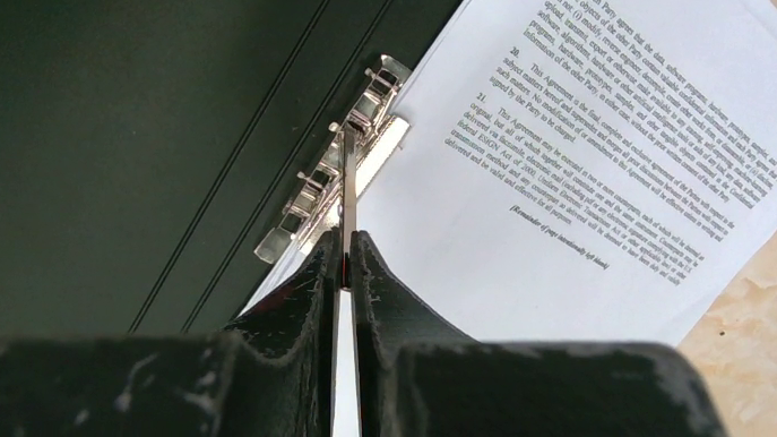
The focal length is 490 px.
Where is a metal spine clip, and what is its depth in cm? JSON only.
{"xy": [310, 213], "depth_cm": 20.6}
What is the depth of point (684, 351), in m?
0.28
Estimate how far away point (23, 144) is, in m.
0.18
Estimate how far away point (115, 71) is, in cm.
17.3
